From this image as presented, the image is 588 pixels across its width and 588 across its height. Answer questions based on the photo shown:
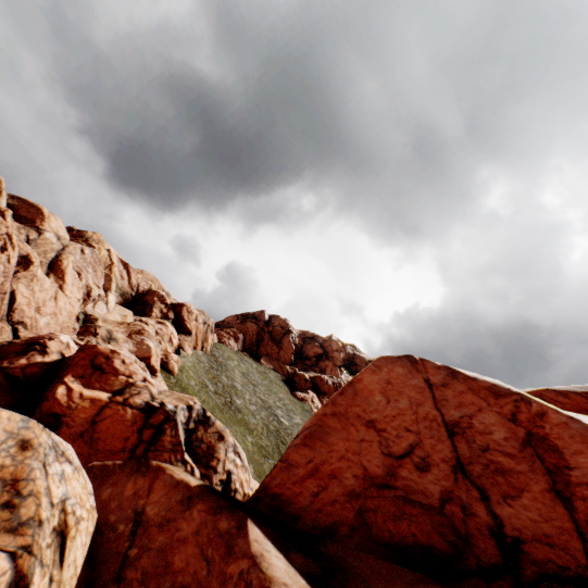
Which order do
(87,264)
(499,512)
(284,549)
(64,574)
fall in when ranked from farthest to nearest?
(87,264) → (499,512) → (284,549) → (64,574)

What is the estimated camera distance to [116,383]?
53.8ft

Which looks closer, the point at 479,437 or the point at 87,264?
the point at 479,437

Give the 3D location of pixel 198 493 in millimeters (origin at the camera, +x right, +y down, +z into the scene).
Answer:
(-3331, 6940, 11591)

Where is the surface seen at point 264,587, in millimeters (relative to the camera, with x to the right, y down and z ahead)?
(-759, 7393, 8452)

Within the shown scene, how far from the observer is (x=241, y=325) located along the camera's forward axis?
69.6 m

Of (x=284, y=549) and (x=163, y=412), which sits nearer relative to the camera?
(x=284, y=549)

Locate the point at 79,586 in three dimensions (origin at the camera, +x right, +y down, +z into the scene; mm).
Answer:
(-5835, 7974, 8849)

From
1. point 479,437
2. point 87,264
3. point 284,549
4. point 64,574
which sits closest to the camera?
point 64,574

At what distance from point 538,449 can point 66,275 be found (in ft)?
96.9

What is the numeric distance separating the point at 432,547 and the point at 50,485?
14.4m

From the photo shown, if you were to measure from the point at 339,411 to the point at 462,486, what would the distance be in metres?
6.44

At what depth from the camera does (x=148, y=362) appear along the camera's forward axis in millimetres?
30200

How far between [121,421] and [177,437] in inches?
102

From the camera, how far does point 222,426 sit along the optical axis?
1811cm

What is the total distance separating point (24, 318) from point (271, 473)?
1653 centimetres

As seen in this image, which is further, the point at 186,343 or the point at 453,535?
the point at 186,343

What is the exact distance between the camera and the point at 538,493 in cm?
1536

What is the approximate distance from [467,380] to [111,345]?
2689 centimetres

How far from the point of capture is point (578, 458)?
15482 millimetres

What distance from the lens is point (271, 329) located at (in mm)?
71052

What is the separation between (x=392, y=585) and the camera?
1097cm

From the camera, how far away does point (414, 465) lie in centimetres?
1702
